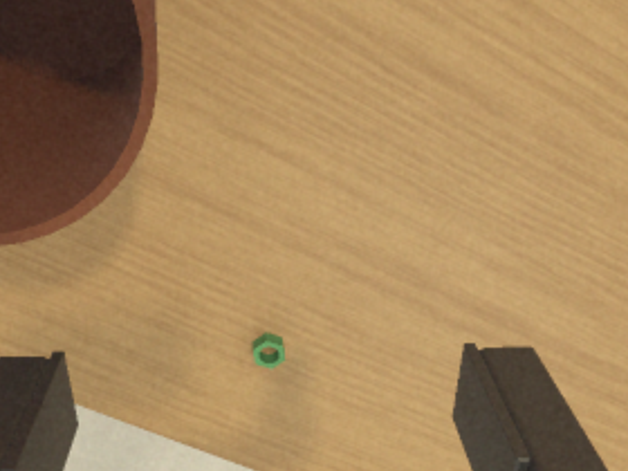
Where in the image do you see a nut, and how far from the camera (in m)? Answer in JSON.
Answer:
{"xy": [268, 342], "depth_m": 0.272}

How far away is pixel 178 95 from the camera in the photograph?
0.23 m

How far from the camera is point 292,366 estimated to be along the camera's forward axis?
288 millimetres

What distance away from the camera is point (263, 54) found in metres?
0.23

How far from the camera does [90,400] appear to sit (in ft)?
0.94

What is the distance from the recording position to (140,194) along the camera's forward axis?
0.804 ft

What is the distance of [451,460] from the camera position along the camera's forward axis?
0.32m

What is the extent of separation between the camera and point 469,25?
229mm

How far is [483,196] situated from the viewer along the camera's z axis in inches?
10.17
